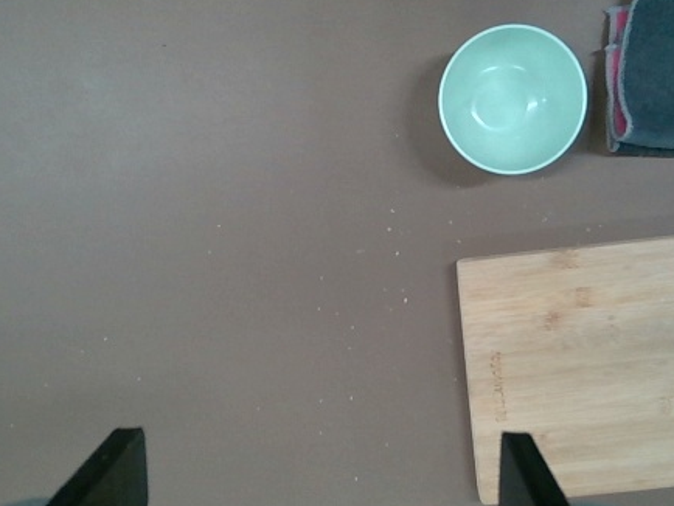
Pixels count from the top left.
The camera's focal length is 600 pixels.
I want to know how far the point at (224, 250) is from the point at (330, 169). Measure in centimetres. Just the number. 12.5
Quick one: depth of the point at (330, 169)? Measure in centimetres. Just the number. 55.0
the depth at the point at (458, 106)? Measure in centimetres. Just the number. 50.8
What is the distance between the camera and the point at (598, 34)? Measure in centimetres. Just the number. 51.1
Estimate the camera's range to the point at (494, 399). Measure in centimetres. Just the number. 55.6
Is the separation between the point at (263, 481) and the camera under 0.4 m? No.
